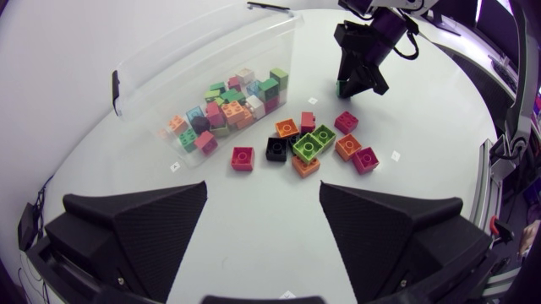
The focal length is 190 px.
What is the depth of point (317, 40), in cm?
52.3
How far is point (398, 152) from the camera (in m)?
0.28
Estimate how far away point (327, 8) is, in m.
0.93
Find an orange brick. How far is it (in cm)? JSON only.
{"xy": [348, 146], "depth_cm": 28.9}
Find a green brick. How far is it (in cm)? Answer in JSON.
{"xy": [307, 147], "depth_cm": 27.2}
